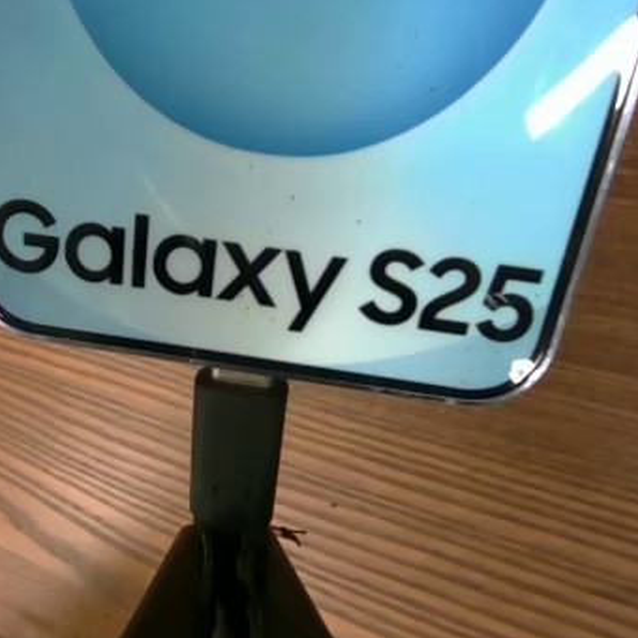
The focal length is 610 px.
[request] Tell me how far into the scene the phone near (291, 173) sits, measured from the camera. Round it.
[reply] 6 centimetres
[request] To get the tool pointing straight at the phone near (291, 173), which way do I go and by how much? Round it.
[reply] Right by 1 centimetre; up by 6 centimetres
